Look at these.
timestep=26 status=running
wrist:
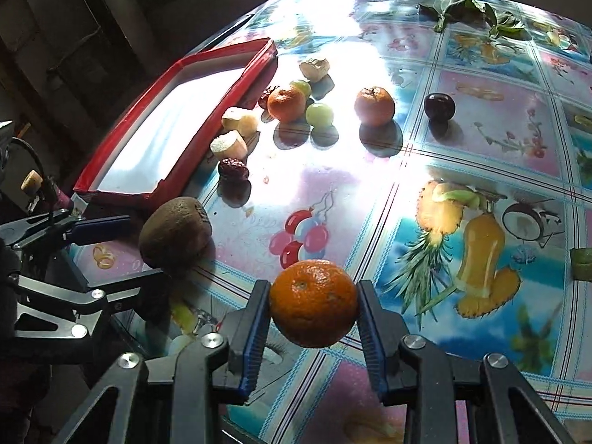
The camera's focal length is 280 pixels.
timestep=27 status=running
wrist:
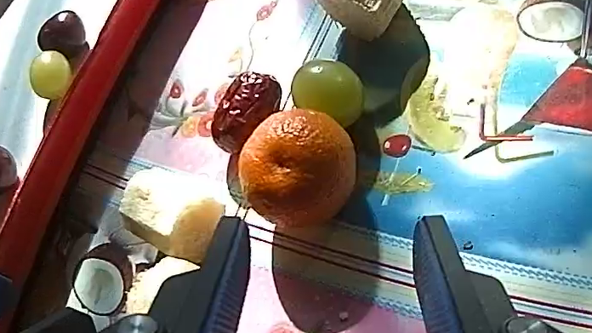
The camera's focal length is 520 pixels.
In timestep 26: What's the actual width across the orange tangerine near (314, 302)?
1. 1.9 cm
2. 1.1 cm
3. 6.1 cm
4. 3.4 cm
4
